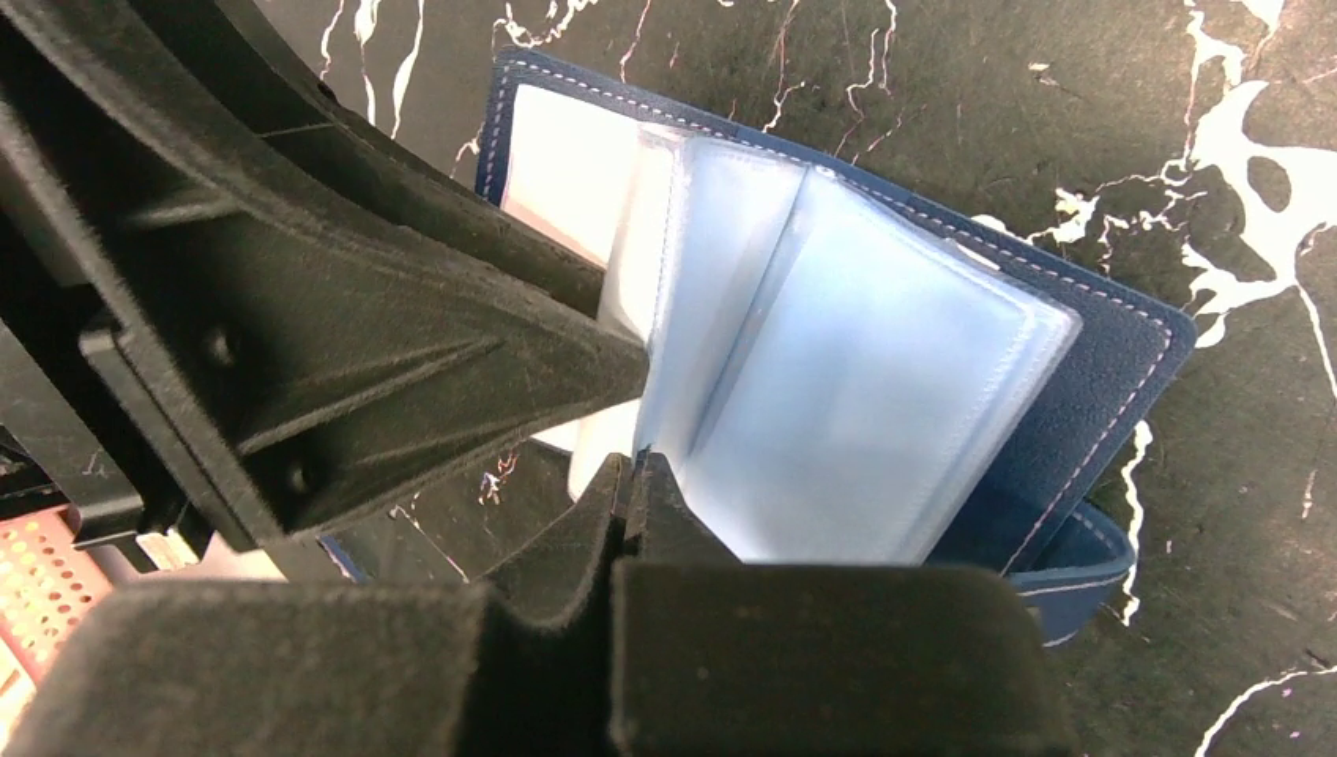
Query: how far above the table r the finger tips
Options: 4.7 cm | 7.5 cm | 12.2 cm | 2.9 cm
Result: 4.7 cm
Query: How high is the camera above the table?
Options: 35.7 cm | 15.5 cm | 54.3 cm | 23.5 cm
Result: 15.5 cm
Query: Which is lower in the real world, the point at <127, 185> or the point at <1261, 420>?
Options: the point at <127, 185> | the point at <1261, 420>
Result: the point at <1261, 420>
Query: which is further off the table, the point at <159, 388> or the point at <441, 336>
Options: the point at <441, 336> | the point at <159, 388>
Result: the point at <159, 388>
